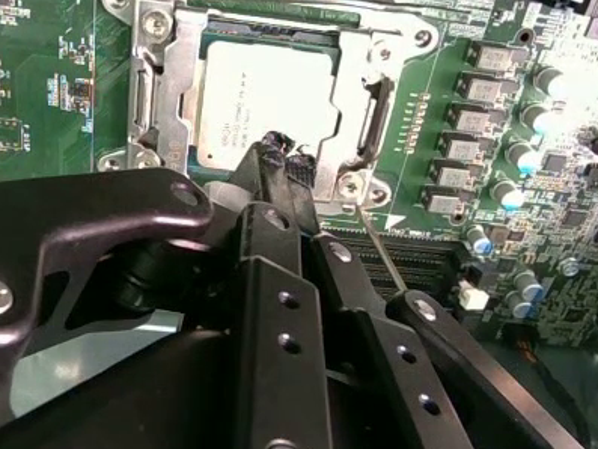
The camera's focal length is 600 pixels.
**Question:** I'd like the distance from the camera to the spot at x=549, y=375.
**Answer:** It's roughly 10in from the lens.

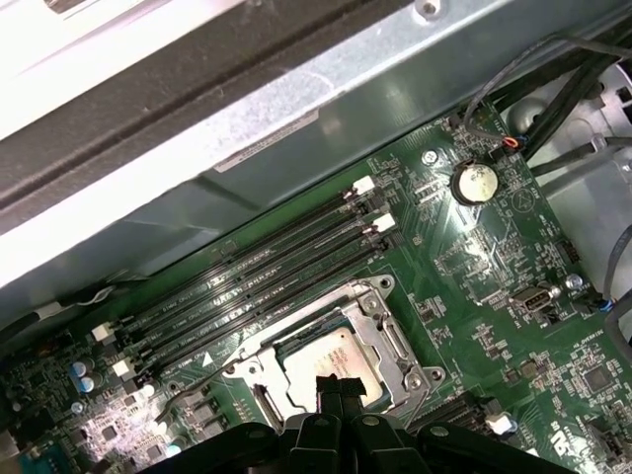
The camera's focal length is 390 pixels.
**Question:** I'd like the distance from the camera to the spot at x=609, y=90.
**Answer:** It's roughly 8in from the lens.

